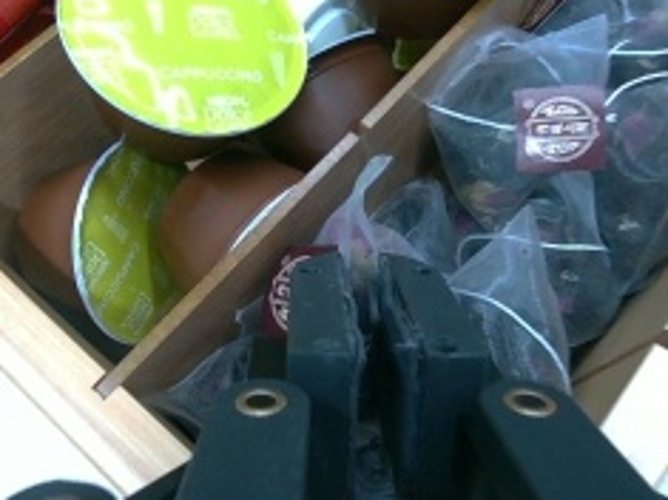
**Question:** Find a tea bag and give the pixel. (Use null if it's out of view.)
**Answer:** (501, 308)

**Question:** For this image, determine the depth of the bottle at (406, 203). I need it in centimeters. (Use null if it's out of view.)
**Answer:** null

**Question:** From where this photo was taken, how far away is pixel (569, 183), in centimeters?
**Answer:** Maybe 14.8 cm.

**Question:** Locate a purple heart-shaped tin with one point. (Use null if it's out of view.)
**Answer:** null

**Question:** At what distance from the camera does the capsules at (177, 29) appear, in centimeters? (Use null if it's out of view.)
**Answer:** The camera is 12.8 cm from the capsules at (177, 29).

